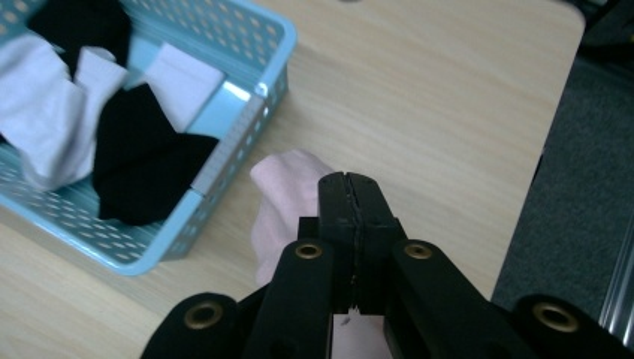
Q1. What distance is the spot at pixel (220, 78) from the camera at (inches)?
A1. Somewhere near 12.5in.

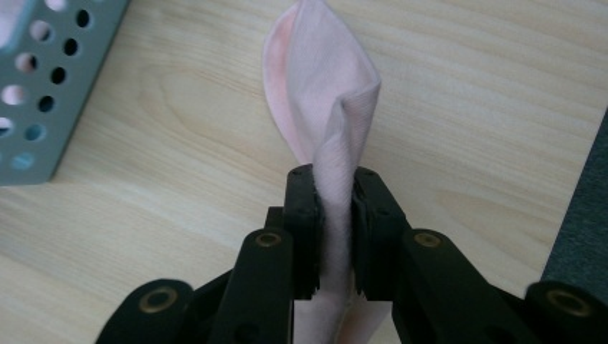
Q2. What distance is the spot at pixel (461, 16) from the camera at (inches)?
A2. Somewhere near 6.1in.

